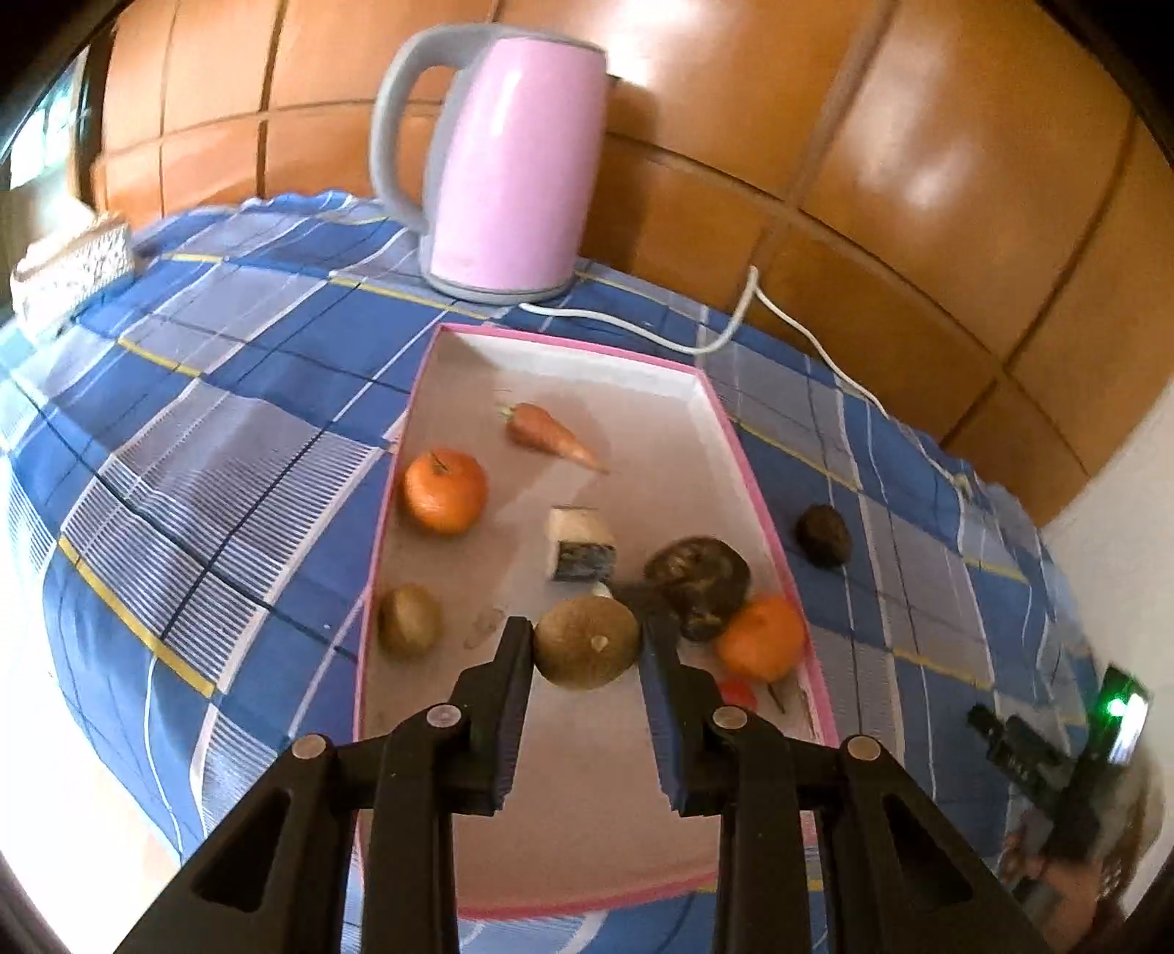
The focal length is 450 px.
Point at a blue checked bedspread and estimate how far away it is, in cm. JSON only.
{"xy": [197, 445], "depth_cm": 18.8}
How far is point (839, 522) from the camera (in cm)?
26.7
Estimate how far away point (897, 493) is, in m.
0.366
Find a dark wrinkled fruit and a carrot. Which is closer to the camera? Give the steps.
Dark wrinkled fruit: pixel (698, 574), depth: about 18.5 cm
Carrot: pixel (532, 425), depth: about 23.7 cm
Comparison: 18.5 < 23.7
Answer: dark wrinkled fruit
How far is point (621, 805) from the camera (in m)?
0.147
